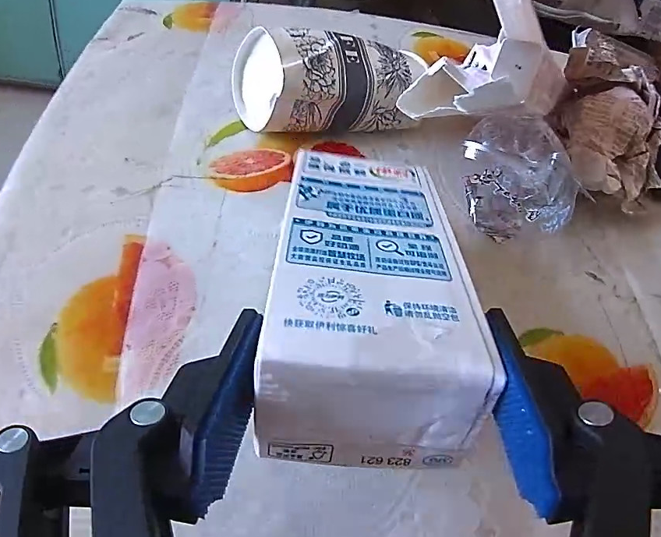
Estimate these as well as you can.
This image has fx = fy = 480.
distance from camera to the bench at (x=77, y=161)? About 20.4 centimeters from the camera.
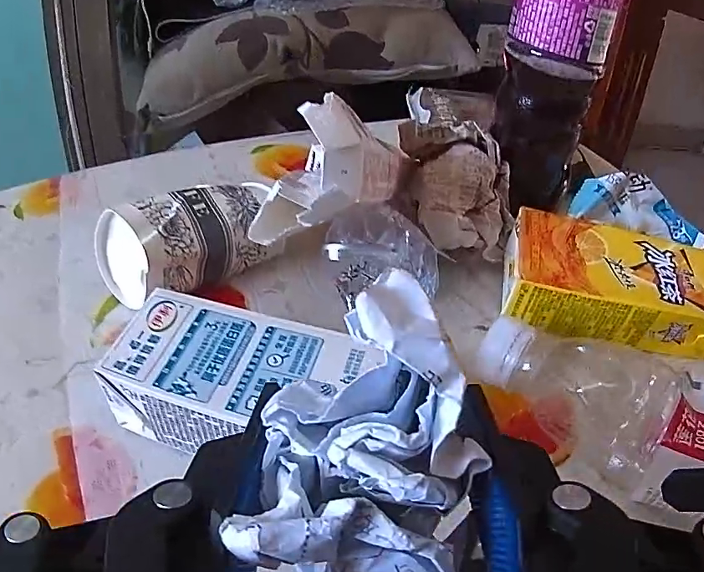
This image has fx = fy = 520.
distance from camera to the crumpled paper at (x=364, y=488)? About 7.9 centimeters from the camera.
